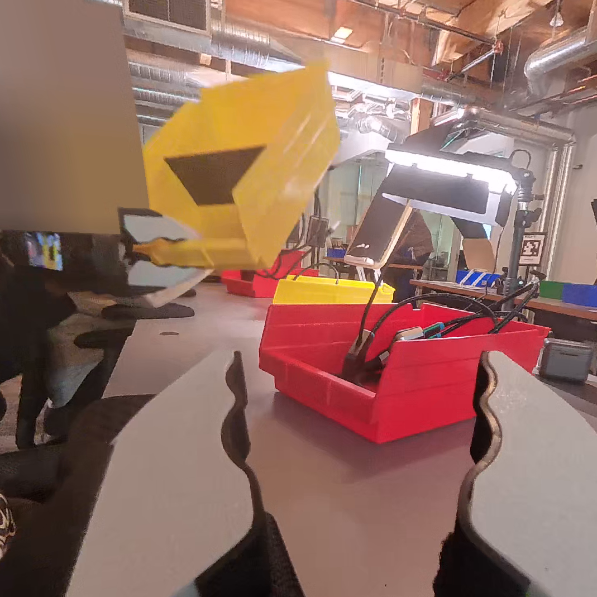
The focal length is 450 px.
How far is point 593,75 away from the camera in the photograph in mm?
4621

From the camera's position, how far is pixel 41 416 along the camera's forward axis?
39.39 inches

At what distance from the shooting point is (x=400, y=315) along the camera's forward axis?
651 mm

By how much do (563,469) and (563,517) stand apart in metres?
0.012

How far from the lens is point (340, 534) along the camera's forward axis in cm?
26.3

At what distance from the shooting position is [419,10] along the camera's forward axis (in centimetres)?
526.4

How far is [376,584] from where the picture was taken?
21.8 centimetres

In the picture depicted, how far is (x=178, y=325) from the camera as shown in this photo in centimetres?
94.7

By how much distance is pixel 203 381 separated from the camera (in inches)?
4.36

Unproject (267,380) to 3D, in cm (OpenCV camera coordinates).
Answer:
(-3.8, 11.2, 58.6)

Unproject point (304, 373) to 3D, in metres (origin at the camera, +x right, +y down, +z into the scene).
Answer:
(0.008, 0.083, 0.470)

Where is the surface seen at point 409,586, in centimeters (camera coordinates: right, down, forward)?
(6.0, 15.8, 21.6)

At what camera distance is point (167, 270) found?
545 millimetres
